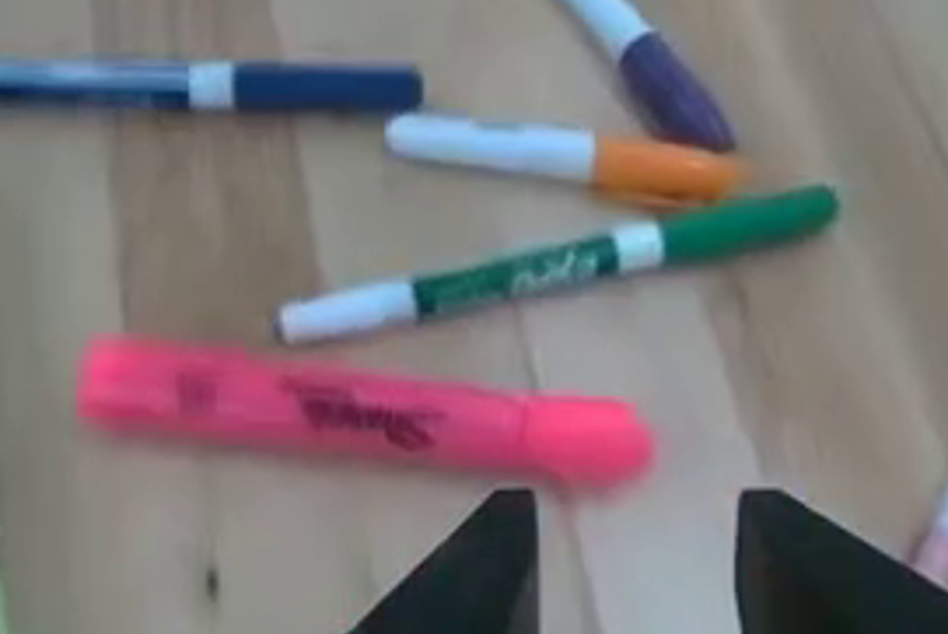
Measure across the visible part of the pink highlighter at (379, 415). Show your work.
Physical span: about 12.0 cm
Opposite edges: (82, 379), (652, 448)
Apparent span = sqrt((652 - 82)^2 + (448 - 379)^2) = 574 px
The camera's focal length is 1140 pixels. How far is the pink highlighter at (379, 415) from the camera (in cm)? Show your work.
Depth = focal length * physical span / apparent span = 1140 * 12.0 / 574 = 23.8 cm
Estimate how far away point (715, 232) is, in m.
0.27
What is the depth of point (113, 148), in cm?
27.9
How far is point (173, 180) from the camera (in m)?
0.28
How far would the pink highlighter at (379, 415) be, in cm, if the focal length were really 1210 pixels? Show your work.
Depth = focal length * physical span / apparent span = 1210 * 12.0 / 574 = 25.3 cm
